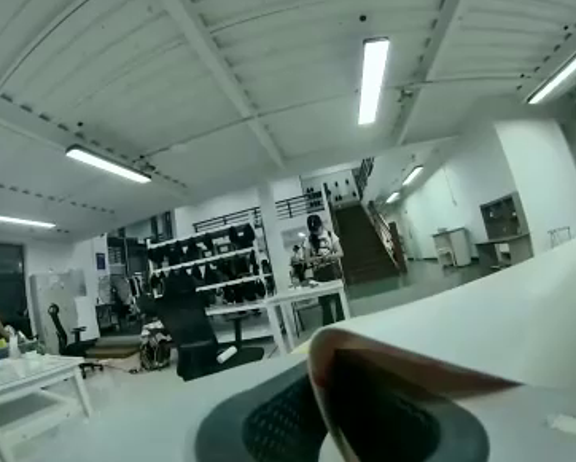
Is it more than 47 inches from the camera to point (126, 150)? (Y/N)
Y
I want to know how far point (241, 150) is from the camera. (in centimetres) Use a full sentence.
The range from the camera to point (241, 150) is 351.4 centimetres.
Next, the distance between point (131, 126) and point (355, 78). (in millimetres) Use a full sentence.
A straight line from point (131, 126) to point (355, 78) would be 2541 millimetres long.
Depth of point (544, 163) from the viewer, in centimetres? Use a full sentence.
From where the picture was taken, point (544, 163) is about 221.8 centimetres away.
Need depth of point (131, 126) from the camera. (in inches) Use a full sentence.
From the viewpoint of this photo, point (131, 126) is 96.0 inches away.
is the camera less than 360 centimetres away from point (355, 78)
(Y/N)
Y
